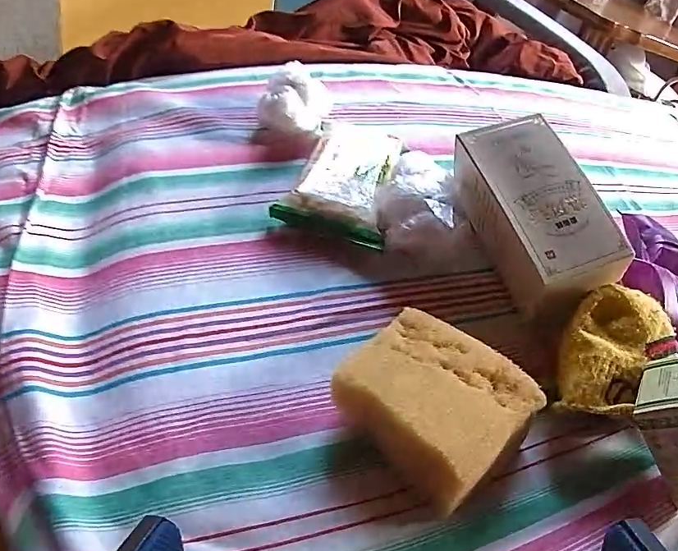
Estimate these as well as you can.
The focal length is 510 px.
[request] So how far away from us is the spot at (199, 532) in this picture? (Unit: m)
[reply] 0.157 meters
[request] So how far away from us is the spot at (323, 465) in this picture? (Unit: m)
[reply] 0.182 meters
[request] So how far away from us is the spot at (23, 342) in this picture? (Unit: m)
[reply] 0.195 meters
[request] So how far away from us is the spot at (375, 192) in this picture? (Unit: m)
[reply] 0.274 meters
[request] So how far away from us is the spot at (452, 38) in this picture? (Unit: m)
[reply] 0.624 meters
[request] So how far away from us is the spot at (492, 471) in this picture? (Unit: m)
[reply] 0.167 meters
